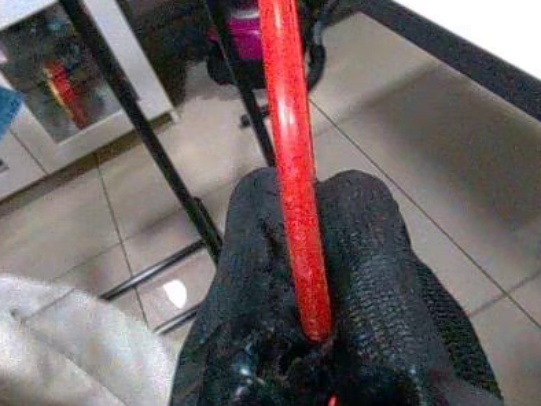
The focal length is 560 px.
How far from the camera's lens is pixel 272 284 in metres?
0.066

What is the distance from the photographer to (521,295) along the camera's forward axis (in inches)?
35.65

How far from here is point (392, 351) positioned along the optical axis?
0.191ft

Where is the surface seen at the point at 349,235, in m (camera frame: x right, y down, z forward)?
(0.010, 0.004, 0.070)

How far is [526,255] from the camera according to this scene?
94.8cm

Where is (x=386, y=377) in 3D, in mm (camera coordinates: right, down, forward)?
(12, 17, 57)

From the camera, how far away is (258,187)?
0.083 metres

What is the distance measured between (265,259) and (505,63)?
8.16 inches

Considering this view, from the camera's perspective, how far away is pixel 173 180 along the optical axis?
0.916m

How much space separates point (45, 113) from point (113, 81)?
0.729 meters

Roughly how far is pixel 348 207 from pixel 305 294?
0.052 ft

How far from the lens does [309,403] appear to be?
0.061 meters

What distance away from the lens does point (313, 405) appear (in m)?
0.061

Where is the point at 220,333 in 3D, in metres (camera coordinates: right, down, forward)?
(-0.005, 0.014, 0.062)

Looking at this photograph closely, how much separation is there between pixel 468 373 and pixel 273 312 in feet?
0.072

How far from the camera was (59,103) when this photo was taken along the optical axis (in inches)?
54.07

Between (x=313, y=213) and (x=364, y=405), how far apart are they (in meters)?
0.021

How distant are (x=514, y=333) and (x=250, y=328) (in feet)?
2.984
